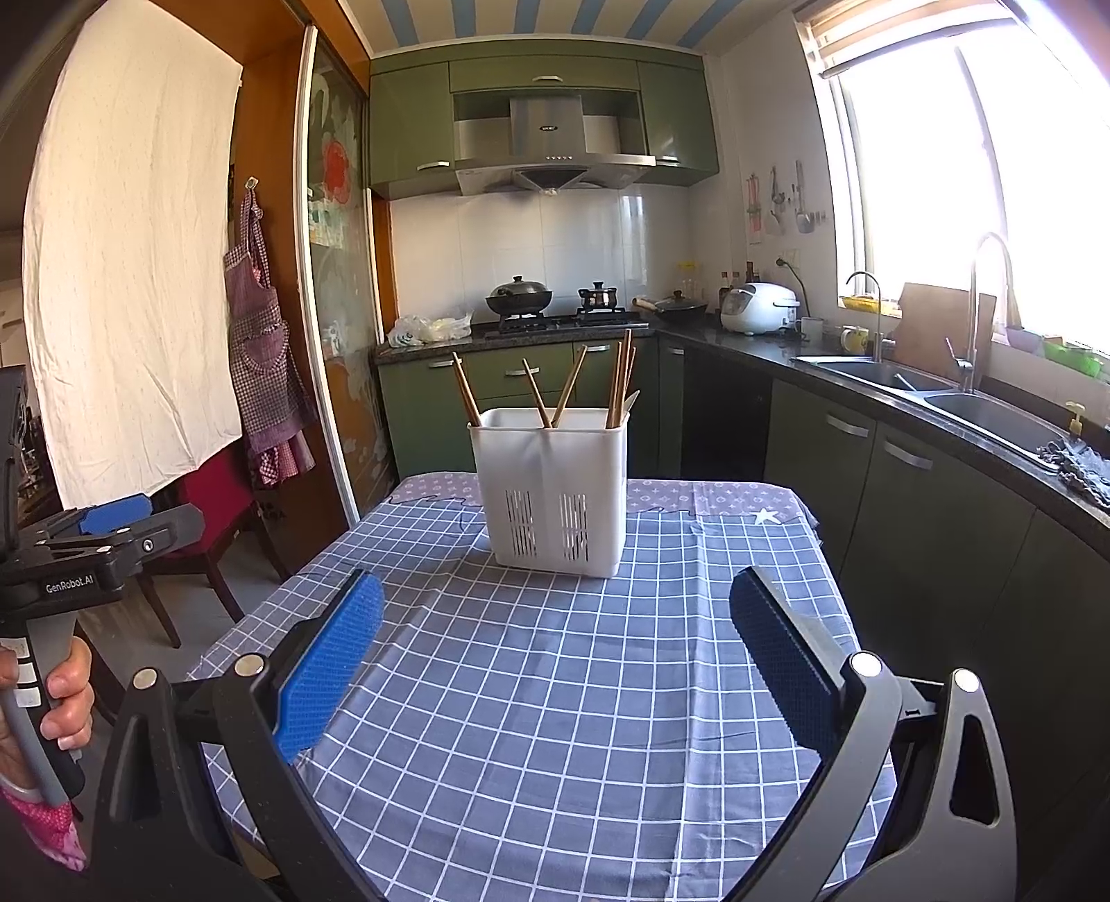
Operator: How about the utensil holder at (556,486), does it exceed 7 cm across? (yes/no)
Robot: yes
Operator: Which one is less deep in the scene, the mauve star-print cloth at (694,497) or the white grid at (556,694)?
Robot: white grid
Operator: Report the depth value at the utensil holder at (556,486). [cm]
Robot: 38.5
